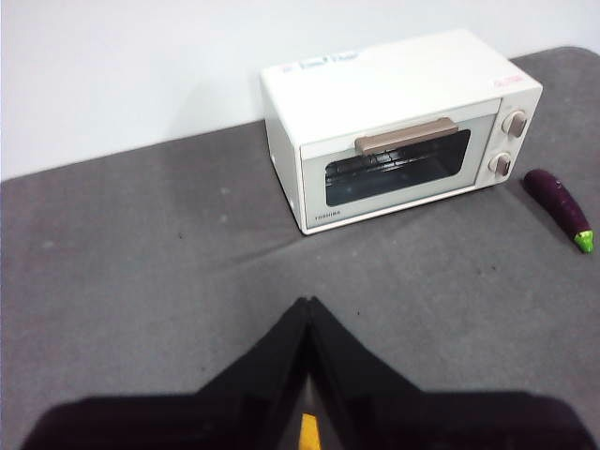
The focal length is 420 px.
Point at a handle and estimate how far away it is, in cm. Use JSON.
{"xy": [442, 127], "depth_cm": 55.4}
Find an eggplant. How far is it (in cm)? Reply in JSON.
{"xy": [542, 185], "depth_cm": 69.3}
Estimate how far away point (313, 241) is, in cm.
68.1
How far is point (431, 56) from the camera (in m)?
0.650
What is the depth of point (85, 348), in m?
0.577
